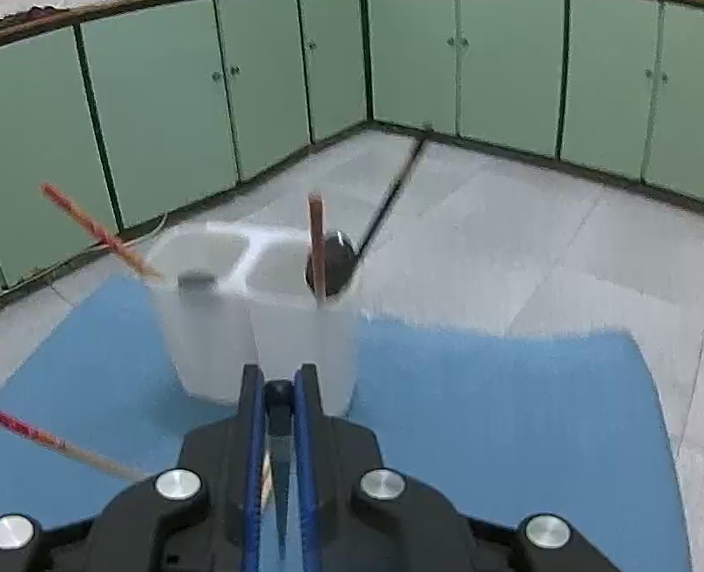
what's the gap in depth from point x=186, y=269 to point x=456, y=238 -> about 4.1ft
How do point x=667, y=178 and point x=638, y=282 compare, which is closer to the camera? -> point x=638, y=282
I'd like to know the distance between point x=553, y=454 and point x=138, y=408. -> about 1.1ft
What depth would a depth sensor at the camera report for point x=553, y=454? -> about 1.2ft
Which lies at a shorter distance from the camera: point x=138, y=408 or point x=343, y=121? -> point x=138, y=408
